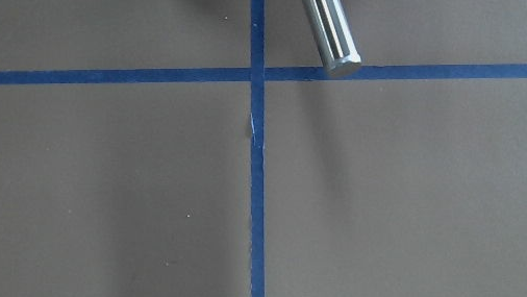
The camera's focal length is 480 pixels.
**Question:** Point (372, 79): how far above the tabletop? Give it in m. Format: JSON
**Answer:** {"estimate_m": 0.000}

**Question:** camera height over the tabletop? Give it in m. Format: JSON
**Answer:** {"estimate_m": 0.355}

